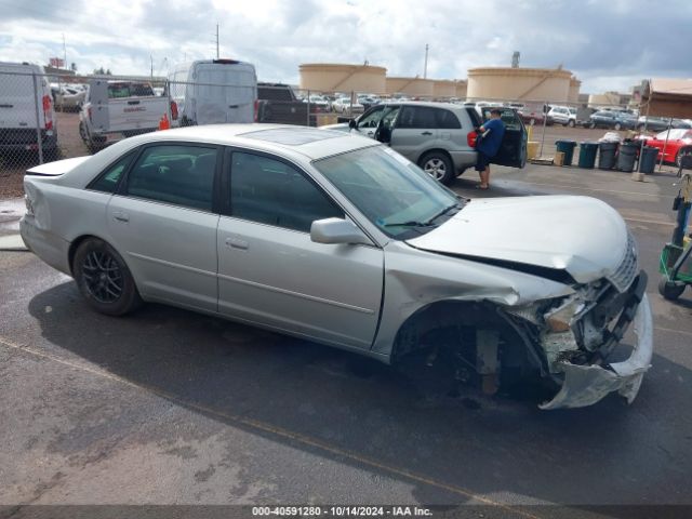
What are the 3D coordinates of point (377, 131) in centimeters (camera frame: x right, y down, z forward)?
(67, -271, 1223)

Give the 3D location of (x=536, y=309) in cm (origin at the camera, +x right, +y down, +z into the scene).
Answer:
(103, 27, 312)

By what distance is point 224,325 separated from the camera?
15.2 ft

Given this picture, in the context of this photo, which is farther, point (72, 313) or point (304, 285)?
point (72, 313)

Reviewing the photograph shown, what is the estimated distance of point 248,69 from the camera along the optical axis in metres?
14.9

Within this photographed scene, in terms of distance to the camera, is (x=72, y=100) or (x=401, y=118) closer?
(x=401, y=118)

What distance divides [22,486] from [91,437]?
1.46ft

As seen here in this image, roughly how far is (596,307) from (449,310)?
84 cm

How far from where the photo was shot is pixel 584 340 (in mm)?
3213

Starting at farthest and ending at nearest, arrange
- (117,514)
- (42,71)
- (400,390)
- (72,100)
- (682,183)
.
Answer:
(72,100)
(42,71)
(682,183)
(400,390)
(117,514)

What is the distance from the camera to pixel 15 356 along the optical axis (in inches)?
161

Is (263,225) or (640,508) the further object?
(263,225)

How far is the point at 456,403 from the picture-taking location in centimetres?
363

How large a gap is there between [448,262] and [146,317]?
270 centimetres

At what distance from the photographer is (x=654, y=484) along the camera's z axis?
296 centimetres

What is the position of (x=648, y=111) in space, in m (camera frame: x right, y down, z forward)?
(5.57, -2.72, 10.66)

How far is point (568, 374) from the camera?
3.10m

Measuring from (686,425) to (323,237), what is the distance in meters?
2.46

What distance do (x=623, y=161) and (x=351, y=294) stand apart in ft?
51.8

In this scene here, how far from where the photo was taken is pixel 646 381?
4.01 m

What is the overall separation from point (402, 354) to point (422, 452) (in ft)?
2.13

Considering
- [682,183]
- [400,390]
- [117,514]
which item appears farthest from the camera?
[682,183]

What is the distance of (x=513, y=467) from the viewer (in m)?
3.07
